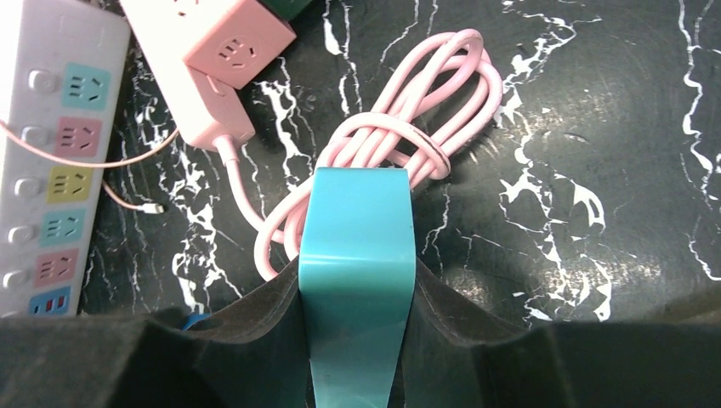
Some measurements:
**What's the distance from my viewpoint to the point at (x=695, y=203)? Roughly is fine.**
~7 inches

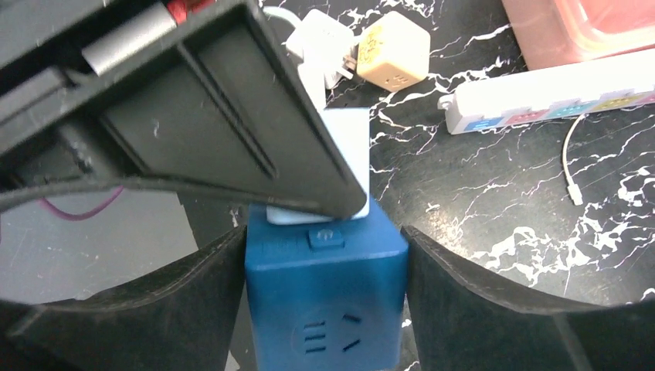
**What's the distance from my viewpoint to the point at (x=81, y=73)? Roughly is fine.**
~4 inches

